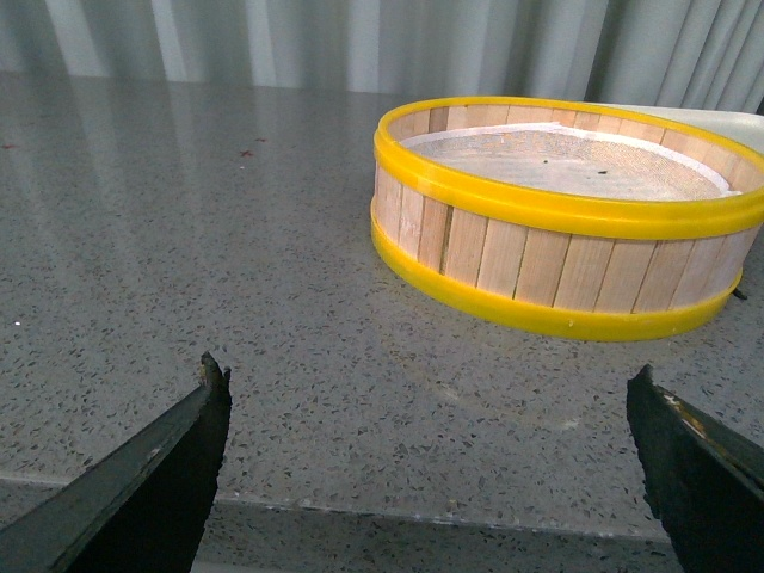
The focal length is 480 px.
What's the forward offset of the yellow-rimmed wooden steamer basket near (555, 263) from the fingertips along the tool axis? Report lengths in centimeters. No need to be exact.
Answer:
Approximately 11 centimeters
Which side would I find the yellow-rimmed wooden steamer basket near (555, 263) on relative to my fingers, left or right?
Answer:
Right
